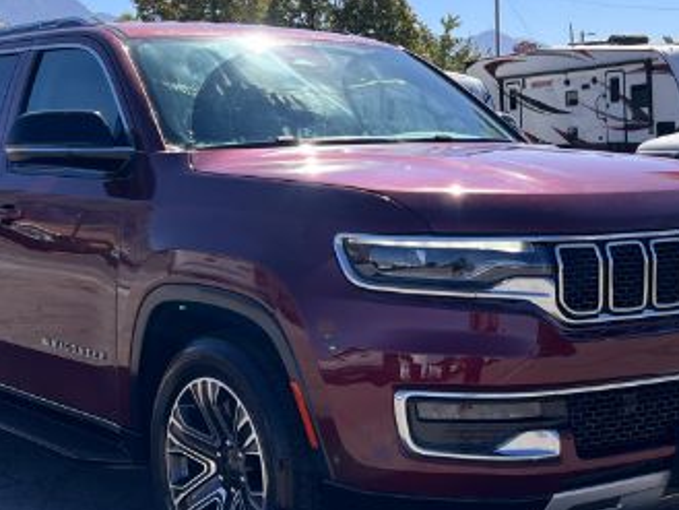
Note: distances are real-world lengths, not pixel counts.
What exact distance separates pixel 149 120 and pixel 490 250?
5.05 ft

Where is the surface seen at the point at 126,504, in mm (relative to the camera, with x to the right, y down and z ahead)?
(-876, 1028, 5177)

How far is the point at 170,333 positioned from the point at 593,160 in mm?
1568

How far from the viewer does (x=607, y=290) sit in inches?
140

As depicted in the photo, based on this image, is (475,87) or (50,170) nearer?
(50,170)

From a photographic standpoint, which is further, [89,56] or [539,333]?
[89,56]

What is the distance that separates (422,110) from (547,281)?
1.88 meters

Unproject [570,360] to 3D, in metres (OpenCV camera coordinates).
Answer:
(0.63, 0.29, 3.43)

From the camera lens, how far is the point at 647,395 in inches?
141

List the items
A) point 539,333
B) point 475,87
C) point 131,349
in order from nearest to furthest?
point 539,333 → point 131,349 → point 475,87

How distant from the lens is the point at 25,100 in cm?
518

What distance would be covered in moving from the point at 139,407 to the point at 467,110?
201 cm

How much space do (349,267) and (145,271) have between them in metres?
0.96

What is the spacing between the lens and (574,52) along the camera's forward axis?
22542 mm

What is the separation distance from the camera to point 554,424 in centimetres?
345

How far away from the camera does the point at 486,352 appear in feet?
11.1

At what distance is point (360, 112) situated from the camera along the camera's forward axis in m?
4.91

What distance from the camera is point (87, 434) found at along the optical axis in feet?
15.5

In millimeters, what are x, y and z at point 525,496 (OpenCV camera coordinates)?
(505, 656, 3425)

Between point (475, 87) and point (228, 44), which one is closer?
point (228, 44)

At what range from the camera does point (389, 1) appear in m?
58.0

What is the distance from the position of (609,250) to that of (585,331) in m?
0.25

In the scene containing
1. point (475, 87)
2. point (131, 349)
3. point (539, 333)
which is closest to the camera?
point (539, 333)
